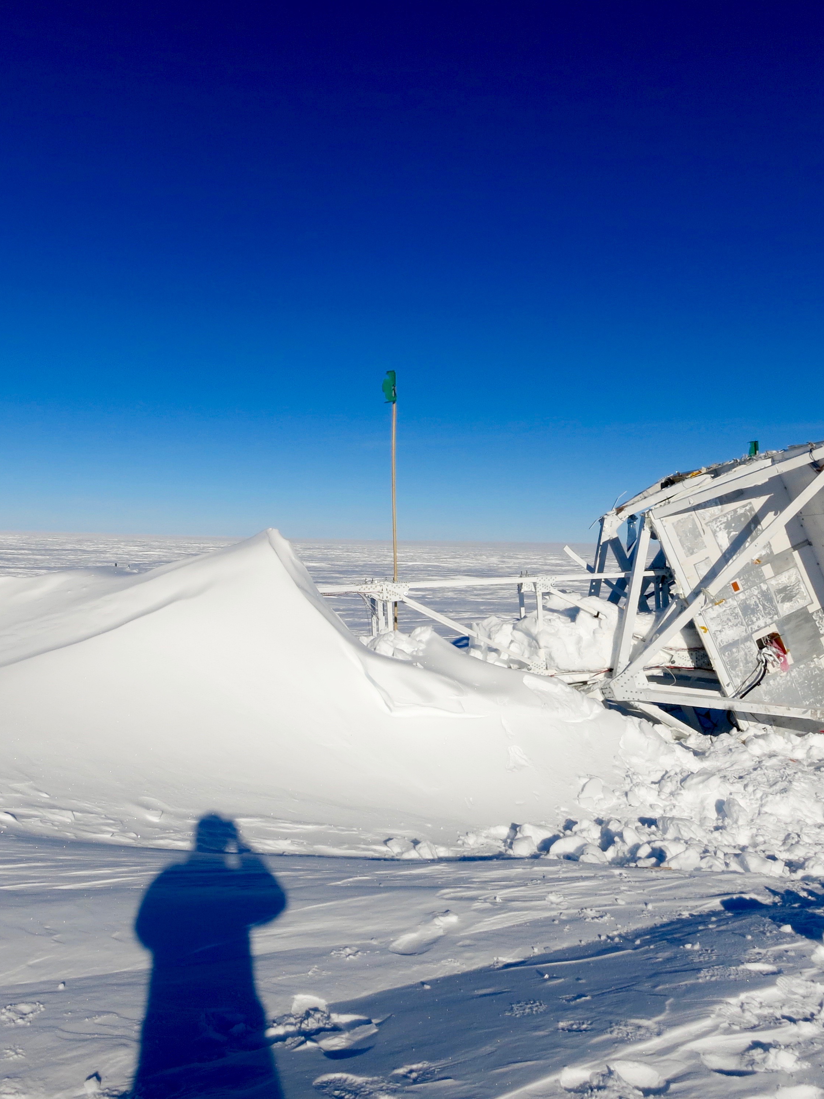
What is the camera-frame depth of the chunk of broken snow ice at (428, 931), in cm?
299.4
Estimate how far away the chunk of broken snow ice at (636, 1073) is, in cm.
215.0
